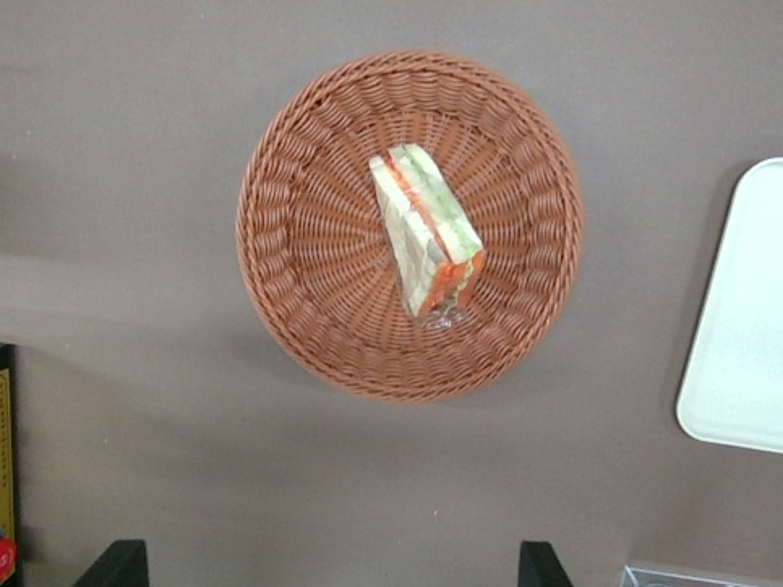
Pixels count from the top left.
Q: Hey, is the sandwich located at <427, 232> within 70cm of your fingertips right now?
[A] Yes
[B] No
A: A
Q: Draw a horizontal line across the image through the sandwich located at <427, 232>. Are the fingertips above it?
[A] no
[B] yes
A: A
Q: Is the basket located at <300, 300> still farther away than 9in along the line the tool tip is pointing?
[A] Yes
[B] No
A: A
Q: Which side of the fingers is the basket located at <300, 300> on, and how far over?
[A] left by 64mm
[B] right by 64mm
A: A
